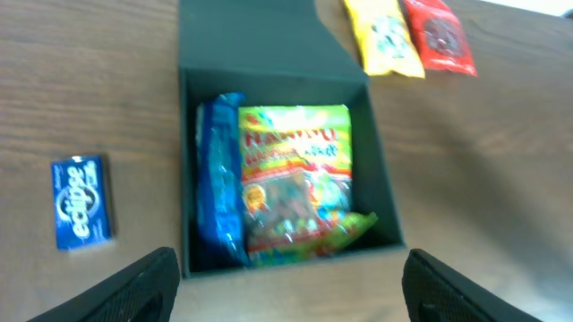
Determine the vector, in centimeters, from the camera's origin to the blue packet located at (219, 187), with components along x forward, y left, z up. (27.0, 6.4, -2.4)
Report the 3D vector pointing from the gripper's fingertips to the blue Eclipse gum pack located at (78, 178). Axes: x forward, y left, z up. Units: centimeters. (16.0, 18.5, 1.8)
